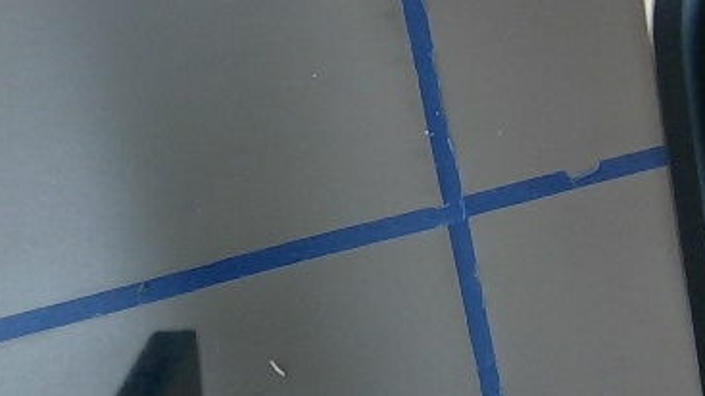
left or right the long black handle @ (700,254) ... Right
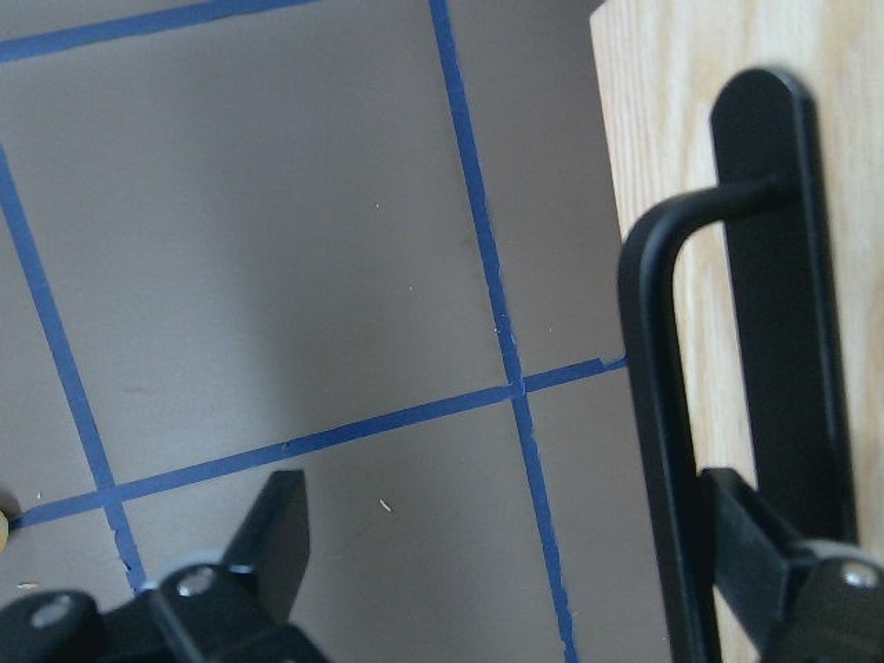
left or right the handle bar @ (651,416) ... Right
